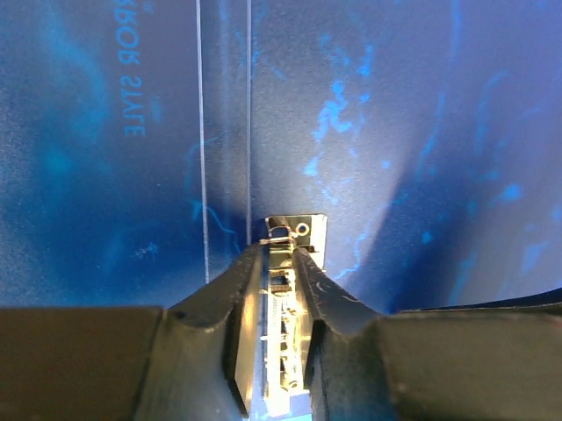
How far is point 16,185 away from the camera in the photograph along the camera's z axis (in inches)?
4.74

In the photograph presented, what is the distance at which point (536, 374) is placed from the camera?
3.1cm

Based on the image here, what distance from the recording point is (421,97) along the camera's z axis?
0.157 m

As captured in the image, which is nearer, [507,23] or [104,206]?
[104,206]

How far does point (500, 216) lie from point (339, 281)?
0.333ft

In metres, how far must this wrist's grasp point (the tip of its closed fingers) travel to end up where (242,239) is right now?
0.018

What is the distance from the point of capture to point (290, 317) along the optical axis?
16.4cm

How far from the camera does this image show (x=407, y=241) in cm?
17.7

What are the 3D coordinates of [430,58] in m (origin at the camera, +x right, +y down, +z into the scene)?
(0.067, -0.070, 0.153)

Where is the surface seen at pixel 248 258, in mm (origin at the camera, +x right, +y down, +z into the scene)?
(-13, 17, 127)

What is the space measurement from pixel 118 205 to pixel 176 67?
2.24 inches

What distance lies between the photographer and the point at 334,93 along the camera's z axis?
0.474 feet

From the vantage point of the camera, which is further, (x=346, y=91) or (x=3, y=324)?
(x=346, y=91)

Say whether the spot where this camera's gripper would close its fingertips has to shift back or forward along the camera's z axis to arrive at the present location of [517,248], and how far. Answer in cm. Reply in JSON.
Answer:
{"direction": "forward", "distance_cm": 5.3}

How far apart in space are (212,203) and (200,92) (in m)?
0.044

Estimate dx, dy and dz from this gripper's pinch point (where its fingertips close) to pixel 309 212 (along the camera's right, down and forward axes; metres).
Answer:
(0.014, -0.020, 0.007)

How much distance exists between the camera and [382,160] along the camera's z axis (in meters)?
0.160

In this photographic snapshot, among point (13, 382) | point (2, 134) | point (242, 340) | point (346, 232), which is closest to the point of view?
point (13, 382)

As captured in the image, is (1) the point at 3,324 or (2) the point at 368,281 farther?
(2) the point at 368,281

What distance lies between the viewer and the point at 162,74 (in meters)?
0.124

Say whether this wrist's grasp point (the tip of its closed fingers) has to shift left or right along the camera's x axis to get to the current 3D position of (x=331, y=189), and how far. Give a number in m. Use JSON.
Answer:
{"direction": "right", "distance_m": 0.024}

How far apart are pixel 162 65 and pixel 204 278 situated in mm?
87

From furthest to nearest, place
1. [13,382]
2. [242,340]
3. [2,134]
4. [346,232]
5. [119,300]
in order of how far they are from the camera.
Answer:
[346,232] > [119,300] > [2,134] > [242,340] > [13,382]

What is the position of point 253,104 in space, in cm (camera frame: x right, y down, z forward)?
(-1.2, -4.3, 13.6)

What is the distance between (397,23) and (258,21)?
61 mm

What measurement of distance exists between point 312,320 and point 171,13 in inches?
4.48

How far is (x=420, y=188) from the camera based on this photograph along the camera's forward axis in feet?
0.559
